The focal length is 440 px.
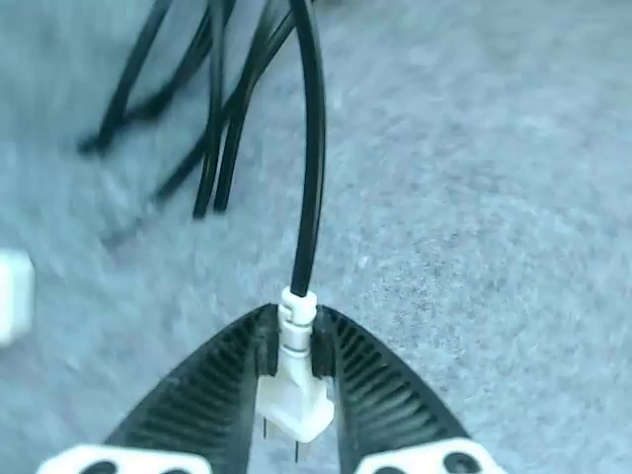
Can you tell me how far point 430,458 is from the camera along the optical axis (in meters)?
0.077

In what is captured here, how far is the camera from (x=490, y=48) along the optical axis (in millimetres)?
203

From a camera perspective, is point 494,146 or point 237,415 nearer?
point 237,415

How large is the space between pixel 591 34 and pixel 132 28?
0.673 feet

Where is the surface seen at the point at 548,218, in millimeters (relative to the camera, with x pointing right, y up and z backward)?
(105, 9, -213)

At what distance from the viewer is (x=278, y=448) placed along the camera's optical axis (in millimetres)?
203

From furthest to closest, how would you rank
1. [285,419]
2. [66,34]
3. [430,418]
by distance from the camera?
[66,34] > [285,419] > [430,418]

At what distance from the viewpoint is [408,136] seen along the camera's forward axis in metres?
0.203

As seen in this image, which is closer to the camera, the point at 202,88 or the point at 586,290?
the point at 202,88

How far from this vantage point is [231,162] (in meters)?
0.185

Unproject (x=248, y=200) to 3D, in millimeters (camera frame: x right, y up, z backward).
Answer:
(-35, 16, -196)

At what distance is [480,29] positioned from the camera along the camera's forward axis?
202 mm

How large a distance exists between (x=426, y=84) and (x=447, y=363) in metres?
0.129

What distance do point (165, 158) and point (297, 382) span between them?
114mm

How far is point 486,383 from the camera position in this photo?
8.37 inches

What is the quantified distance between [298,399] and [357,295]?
0.078m

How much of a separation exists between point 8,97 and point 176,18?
0.248 ft

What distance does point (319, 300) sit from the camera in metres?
0.203

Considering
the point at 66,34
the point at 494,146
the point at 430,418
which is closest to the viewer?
the point at 430,418

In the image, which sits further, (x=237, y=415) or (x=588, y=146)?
(x=588, y=146)

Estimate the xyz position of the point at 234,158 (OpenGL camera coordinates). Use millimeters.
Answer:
(-39, 33, -186)

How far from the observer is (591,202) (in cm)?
21.4

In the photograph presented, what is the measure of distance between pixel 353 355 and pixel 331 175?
10.7cm
